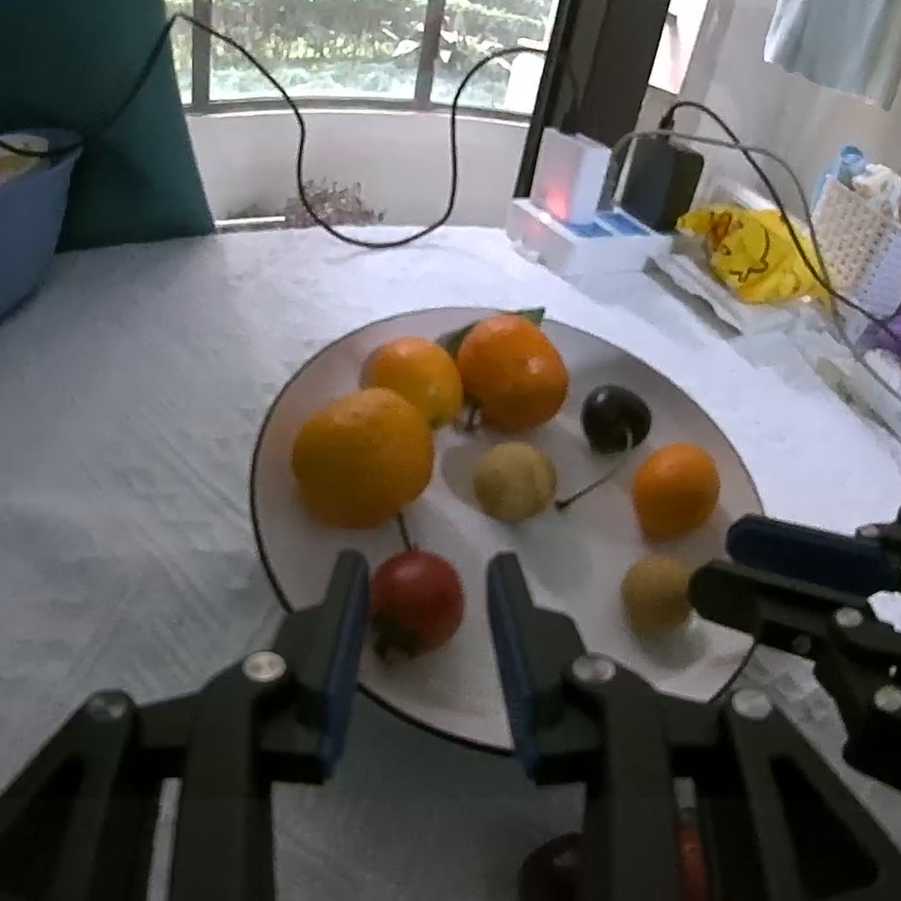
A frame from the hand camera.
> What's the small yellow fruit at <513, 481>'s width? Give it in cm. Digits only.
2.8
> camera to the red tomato distance pls
Give it in cm. Digits only.
11.1
> Which is at less depth: the dark fruit at <552, 882> or the small yellow fruit at <513, 481>?
dark fruit
> Who's closer to the camera, the tan longan or the dark cherry?
tan longan
> Camera distance of the white plate? Give it in cm. Digits only.
21.9
